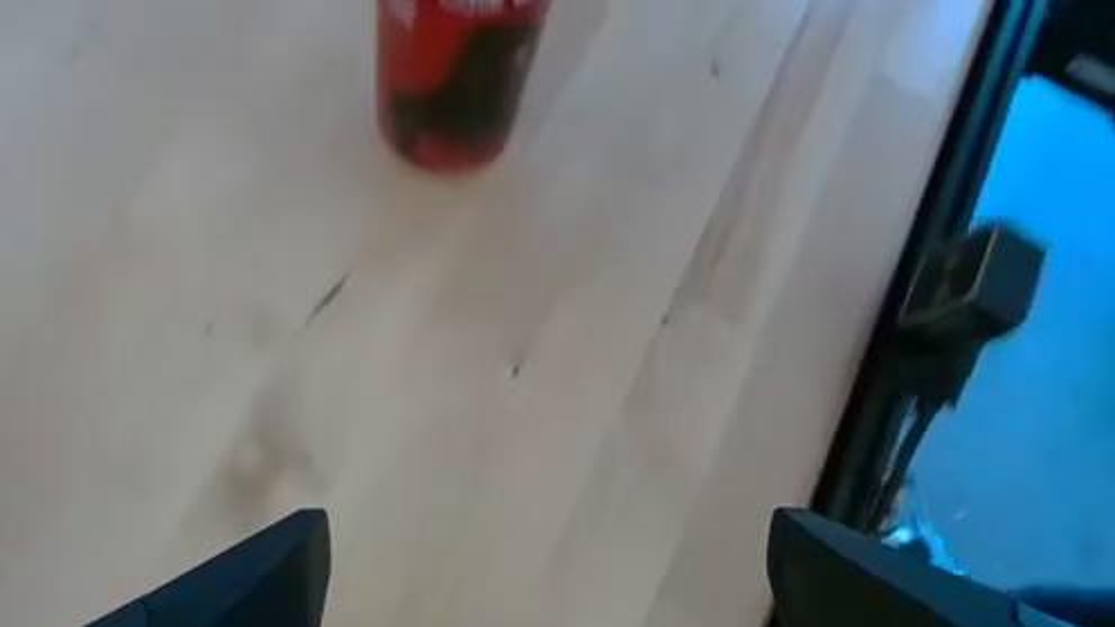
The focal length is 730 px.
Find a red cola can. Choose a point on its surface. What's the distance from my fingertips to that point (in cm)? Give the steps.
Where the fingertips would meet: at (541, 539), depth ≈ 11.0 cm
Red cola can: at (455, 43), depth ≈ 27.0 cm
Ahead = object depth − fingertip depth = 27.0 − 11.0 = 16.0 cm
Right of the fingertips ≈ -1.7 cm
Down from the fingertips ≈ -15.7 cm
Straight-line distance = √(ahead² + right² + down²) = √(16.0² + (-1.7)² + (-15.7)²) = 22.5 cm
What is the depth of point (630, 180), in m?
0.35
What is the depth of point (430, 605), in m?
0.30
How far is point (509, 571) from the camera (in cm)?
30.5
